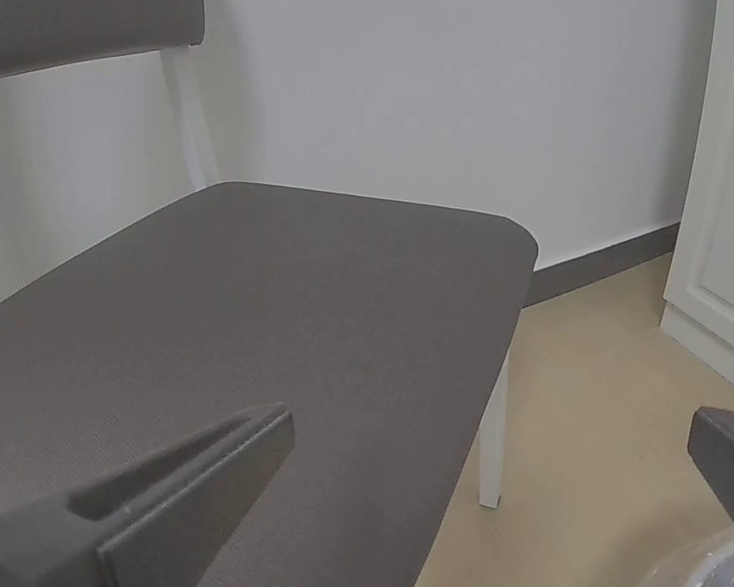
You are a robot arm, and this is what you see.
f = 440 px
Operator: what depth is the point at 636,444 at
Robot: 61.0 centimeters
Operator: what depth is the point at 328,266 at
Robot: 32.1 centimeters
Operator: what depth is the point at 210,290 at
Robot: 31.3 centimeters
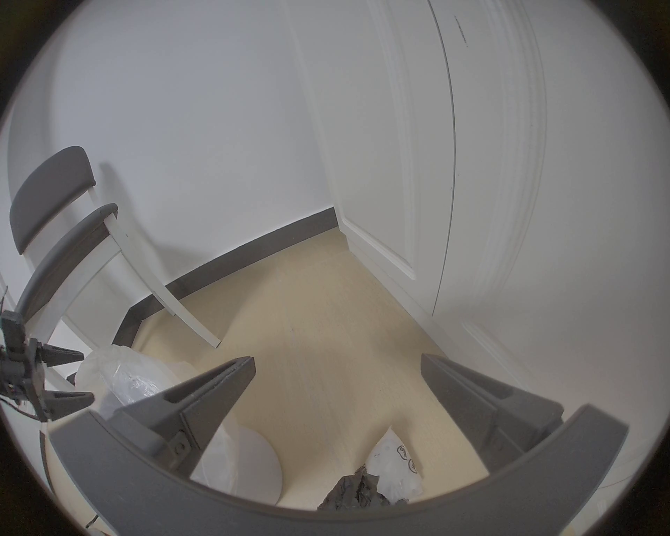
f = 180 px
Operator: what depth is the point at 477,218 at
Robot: 13.4 centimeters
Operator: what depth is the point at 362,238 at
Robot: 42.8 centimeters
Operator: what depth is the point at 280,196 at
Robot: 64.1 centimeters
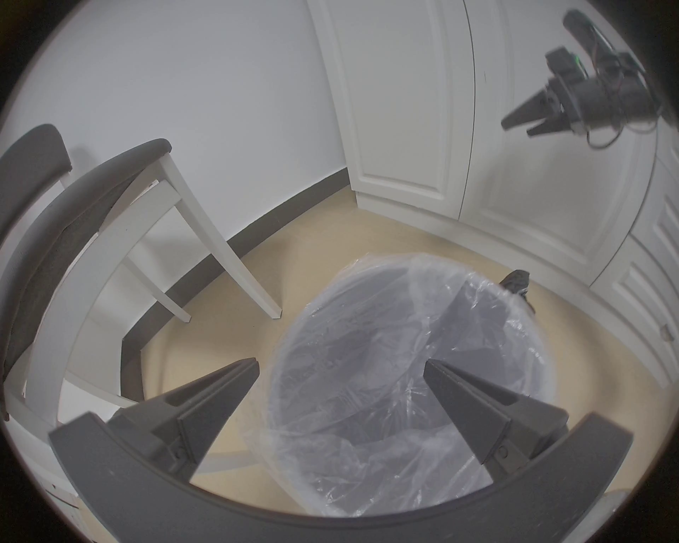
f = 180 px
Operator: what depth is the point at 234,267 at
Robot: 31.7 centimeters
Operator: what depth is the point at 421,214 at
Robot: 52.5 centimeters
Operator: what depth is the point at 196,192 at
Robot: 46.0 centimeters
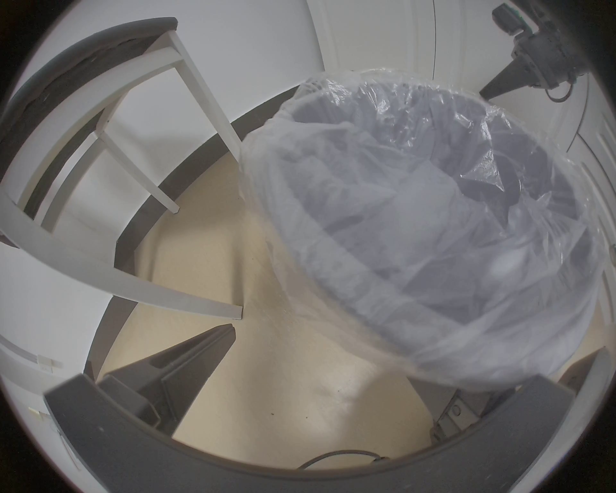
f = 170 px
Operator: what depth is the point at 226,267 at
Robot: 35.1 centimeters
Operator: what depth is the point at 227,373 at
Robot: 24.9 centimeters
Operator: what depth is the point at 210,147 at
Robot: 54.5 centimeters
